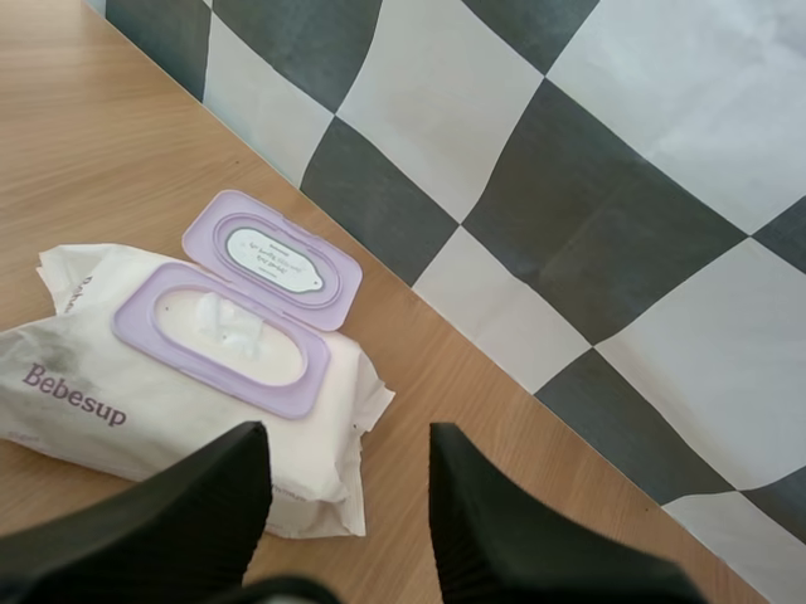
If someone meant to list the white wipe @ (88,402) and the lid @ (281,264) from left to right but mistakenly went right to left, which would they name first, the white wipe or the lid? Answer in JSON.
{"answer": "the lid"}
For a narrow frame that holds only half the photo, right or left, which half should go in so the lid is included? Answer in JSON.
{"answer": "left"}
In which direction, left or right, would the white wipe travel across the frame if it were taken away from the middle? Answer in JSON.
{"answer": "left"}
